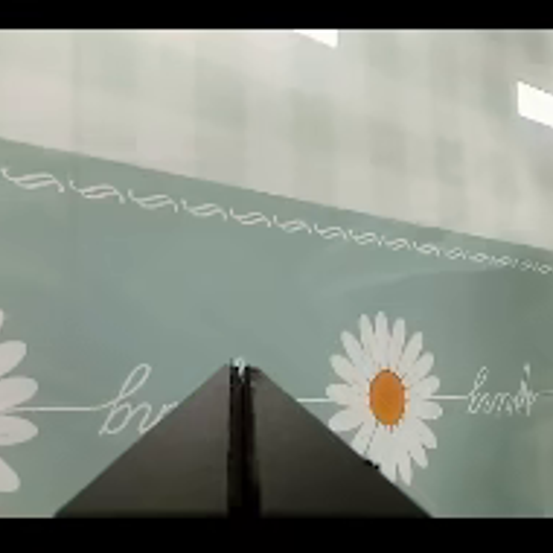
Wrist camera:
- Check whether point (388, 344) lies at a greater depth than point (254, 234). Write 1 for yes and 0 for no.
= 1
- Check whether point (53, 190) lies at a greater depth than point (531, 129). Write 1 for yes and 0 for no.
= 0
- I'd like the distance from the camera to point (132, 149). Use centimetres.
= 40.1
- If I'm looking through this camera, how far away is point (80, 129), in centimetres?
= 38.1
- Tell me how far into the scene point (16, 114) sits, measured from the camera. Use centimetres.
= 35.8
